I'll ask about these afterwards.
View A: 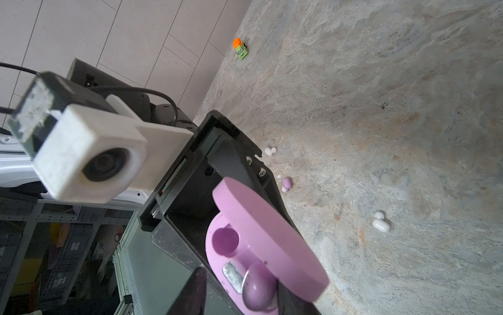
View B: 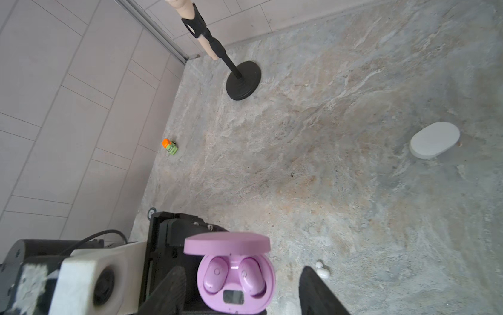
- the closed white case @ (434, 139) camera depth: 33.0 cm
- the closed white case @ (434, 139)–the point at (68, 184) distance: 86.6 cm
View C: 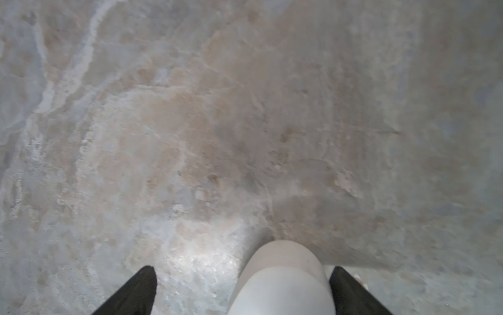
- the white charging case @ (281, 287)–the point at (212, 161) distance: 6.2 cm
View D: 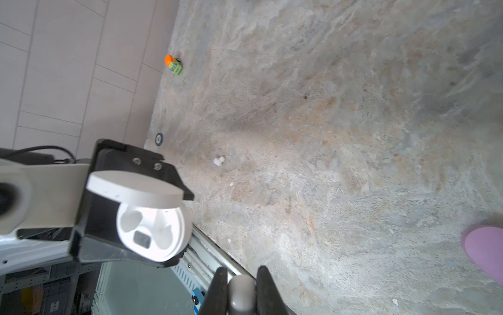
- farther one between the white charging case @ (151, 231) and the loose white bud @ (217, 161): The loose white bud
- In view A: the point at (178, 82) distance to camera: 70.1 cm
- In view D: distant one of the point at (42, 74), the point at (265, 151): The point at (42, 74)
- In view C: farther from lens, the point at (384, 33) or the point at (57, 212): The point at (57, 212)
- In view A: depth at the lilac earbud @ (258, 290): 9.2 cm
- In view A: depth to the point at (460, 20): 32.4 cm
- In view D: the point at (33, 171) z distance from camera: 12.9 cm
